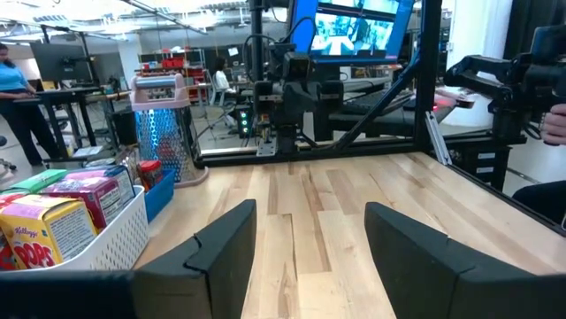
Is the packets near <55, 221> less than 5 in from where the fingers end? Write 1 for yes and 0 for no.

0

